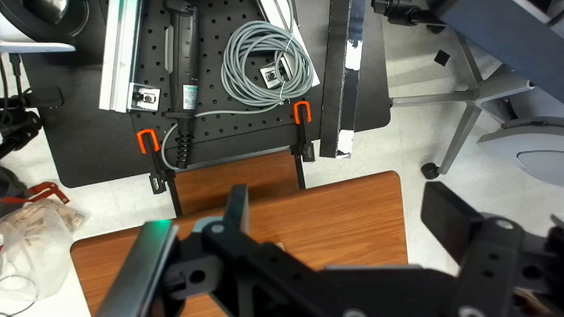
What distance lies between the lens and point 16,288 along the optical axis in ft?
3.961

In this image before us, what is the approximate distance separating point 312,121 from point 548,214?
5.242 ft

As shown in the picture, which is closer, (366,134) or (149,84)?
(149,84)

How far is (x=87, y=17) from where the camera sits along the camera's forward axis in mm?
499

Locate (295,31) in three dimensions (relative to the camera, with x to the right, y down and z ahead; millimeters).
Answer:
(22, -206, 520)

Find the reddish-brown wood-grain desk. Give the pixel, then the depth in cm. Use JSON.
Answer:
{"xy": [352, 228], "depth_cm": 62.0}

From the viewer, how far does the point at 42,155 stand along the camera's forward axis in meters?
1.178

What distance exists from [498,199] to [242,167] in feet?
4.315

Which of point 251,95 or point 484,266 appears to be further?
point 251,95

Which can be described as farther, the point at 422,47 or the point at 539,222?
the point at 539,222

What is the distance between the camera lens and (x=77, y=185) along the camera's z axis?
21.58 inches

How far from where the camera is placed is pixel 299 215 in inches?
23.45

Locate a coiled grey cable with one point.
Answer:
(232,66)

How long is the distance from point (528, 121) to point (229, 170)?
83.3cm

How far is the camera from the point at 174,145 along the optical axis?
54.6 centimetres

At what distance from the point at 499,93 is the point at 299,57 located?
0.745 m

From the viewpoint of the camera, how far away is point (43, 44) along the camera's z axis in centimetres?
41.7

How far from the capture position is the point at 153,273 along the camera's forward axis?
3.56 inches

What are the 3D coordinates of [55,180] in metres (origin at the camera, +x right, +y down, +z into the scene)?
(-0.840, 0.077, 1.202)
